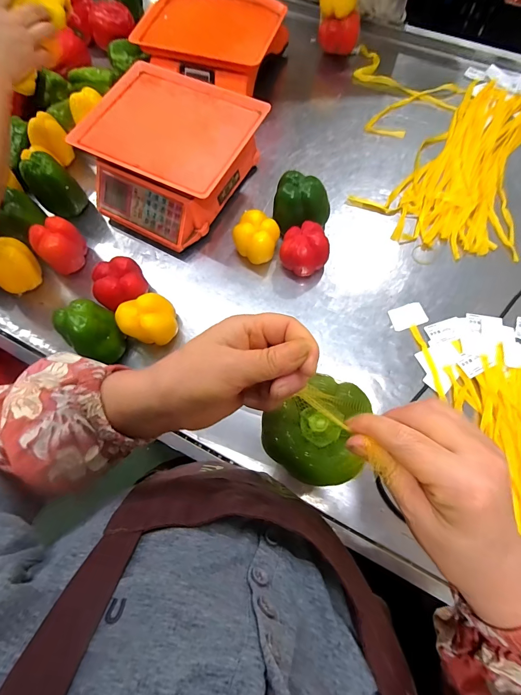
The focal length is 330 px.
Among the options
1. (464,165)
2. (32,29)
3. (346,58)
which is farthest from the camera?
(346,58)

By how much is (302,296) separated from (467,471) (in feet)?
1.537

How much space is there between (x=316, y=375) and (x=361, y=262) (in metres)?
0.394

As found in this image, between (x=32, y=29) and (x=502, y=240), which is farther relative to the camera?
(x=502, y=240)

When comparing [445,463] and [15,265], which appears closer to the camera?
[445,463]

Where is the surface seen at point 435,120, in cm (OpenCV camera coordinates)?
(37.7, -48.9, 71.1)

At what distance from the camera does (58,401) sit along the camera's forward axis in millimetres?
226

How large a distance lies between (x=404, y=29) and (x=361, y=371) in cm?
88.8

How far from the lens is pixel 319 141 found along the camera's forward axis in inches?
28.42

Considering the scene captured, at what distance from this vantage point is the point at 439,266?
2.008 feet

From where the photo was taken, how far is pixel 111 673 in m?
0.147

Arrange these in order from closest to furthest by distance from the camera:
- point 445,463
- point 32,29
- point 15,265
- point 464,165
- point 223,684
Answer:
point 223,684
point 445,463
point 32,29
point 15,265
point 464,165

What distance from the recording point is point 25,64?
1.553ft

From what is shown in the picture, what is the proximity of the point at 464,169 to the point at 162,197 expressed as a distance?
59.8 centimetres

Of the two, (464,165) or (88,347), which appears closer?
(88,347)

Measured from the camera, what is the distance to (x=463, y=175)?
661mm

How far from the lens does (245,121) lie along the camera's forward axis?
58.3 centimetres

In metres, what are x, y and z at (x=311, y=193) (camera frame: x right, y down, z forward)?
(0.089, -0.270, 0.577)

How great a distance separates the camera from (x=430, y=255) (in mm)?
618

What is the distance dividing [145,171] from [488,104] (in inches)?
29.19

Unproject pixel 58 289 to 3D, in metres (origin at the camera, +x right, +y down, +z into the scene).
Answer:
(-0.386, -0.111, 0.630)

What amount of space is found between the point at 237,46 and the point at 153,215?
0.392 meters

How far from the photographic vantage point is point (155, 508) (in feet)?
0.733
